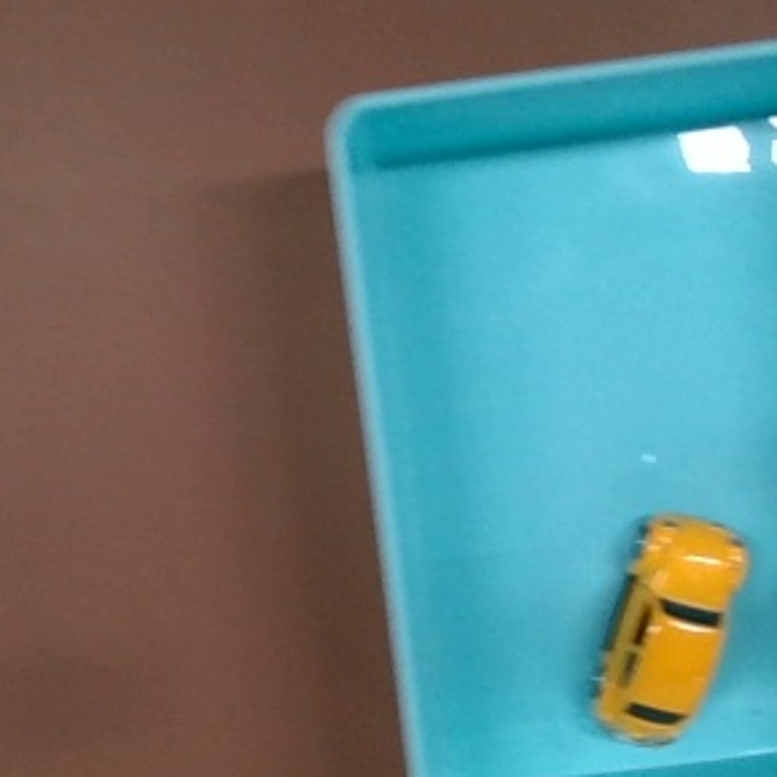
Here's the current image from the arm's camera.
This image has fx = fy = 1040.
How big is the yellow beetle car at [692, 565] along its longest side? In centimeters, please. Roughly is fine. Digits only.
10
